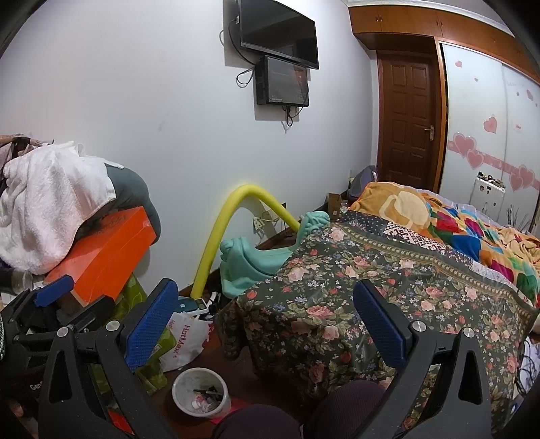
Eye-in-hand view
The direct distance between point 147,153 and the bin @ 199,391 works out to 97.2 centimetres.
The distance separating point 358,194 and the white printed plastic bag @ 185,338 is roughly 198.5 centimetres.
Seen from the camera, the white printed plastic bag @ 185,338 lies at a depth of 71.9 centimetres.
